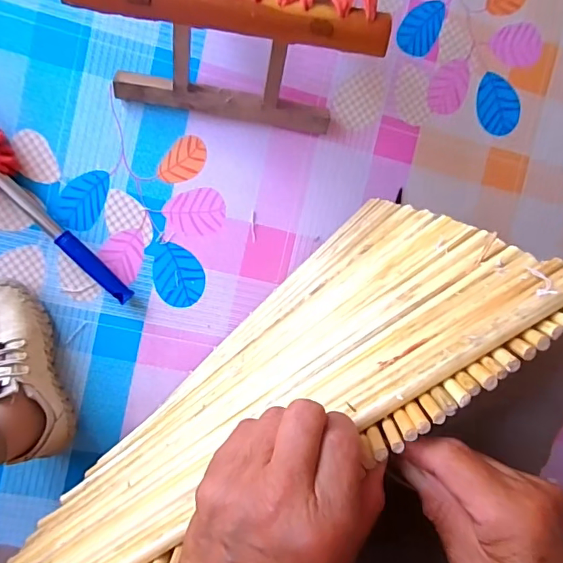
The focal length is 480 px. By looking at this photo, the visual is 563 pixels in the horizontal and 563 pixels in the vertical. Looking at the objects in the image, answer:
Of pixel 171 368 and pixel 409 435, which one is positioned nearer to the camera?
pixel 409 435

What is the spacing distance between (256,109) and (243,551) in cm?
58.5

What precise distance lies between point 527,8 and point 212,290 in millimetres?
615

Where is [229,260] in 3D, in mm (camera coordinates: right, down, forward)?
(-73, -28, 684)

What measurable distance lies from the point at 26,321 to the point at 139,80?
13.23 inches

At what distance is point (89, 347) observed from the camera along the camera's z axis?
0.663 m

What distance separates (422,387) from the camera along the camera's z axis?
24.4 centimetres

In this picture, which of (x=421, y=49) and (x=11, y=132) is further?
(x=421, y=49)

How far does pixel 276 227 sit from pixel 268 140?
0.121m

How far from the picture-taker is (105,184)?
0.656m

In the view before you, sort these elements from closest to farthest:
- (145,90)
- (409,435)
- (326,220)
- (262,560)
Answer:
(262,560) → (409,435) → (145,90) → (326,220)

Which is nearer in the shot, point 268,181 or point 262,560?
point 262,560

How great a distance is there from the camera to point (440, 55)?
706 millimetres

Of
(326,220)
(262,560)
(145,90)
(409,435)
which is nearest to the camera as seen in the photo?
(262,560)

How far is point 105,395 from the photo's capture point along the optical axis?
663 mm

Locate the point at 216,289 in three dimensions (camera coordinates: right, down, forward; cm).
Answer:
(-9.2, 1.2, 68.4)

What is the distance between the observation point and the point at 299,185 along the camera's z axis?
69.3 cm

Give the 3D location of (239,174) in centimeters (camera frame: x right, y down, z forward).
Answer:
(-5.8, -14.8, 68.1)

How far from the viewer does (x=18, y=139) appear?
635 millimetres

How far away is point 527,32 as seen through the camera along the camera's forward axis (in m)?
0.717

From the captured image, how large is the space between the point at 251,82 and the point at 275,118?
0.222ft

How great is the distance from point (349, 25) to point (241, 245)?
32.3cm

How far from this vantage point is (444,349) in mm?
255
